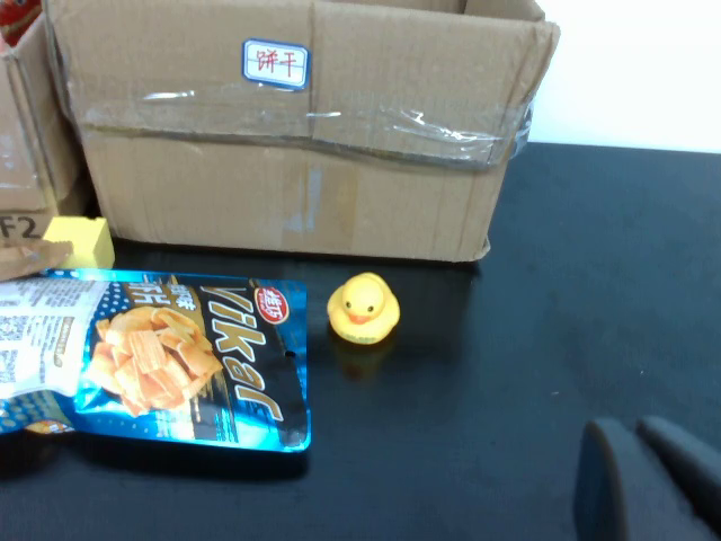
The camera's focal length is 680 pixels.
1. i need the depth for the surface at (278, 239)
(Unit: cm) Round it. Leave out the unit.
50
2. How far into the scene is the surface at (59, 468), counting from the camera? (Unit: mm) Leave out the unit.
368
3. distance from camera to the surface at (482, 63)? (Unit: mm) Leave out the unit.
392
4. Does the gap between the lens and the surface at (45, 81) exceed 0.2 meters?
yep
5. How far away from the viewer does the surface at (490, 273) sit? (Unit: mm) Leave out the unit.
510
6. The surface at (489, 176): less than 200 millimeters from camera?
nope
